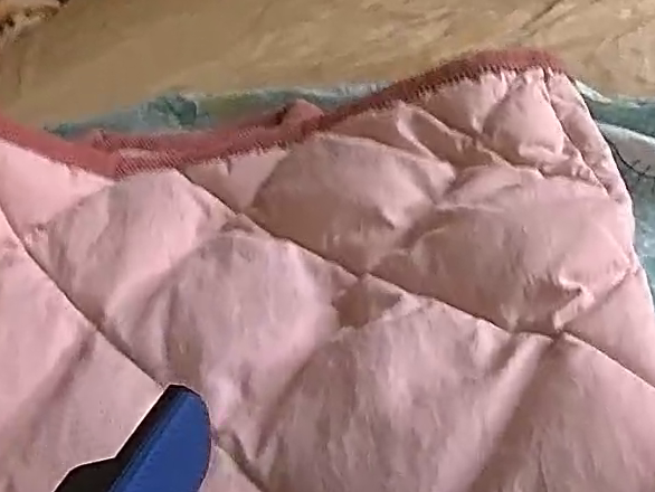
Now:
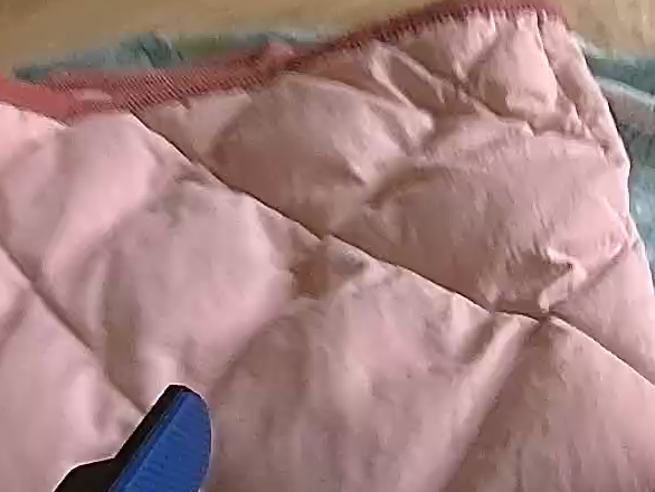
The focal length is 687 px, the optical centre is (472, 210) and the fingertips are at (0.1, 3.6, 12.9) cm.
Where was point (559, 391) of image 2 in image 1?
[572, 394]
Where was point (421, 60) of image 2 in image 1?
[441, 117]
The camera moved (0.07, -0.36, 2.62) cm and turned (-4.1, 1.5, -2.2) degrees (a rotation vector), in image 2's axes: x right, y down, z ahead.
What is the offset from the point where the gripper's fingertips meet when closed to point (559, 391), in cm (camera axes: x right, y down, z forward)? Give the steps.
In image 1: (572, 394)
Lens distortion: small
With the camera's turn undone = (572, 394) rotated by (4.1, -1.5, 2.2) degrees = (546, 345)
Parallax in y = 345 - 391 = -46 px
Pixels from centre = 345 - 210 = 135 px
Depth = (focal length × move down - pixels from centre × move ahead) / parallax = (687 × (-0.36) - 135 × 2.62) / (-46) = (-247.32 - 353.7) / (-46) = -601.02 / (-46) = 13.1 cm
Right of the camera ≈ 1.7 cm
Down from the camera ≈ 3.6 cm
From the fingertips = (right, down, depth) - fingertips = (1.7, 3.6, 13.1) - (0.1, 3.6, 12.9) = (1.6, 0.0, 0.2) cm
Would closing now pinch that exact spot? yes
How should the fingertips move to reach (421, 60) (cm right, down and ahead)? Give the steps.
In image 1: (441, 117)
Lens distortion: small
With the camera's turn undone = (441, 117) rotated by (4.1, -1.5, 2.2) degrees = (427, 65)
Parallax in x = 427 - 421 = 6 px, too small to triangulate
Estimated depth ≈ 21.9 cm
Right of the camera = (x - centre x) × depth / focal length = (421 - 472) × 21.9 / 687 = -1.6 cm
Down from the camera = (y - centre y) × depth / focal length = (60 - 210) × 21.9 / 687 = -4.8 cm
From the fingertips = (right, down, depth) - fingertips = (-1.6, -4.8, 21.9) - (0.1, 3.6, 12.9) = (-1.7, -8.4, 9.0) cm
Would closing now pinch that exact spot? no
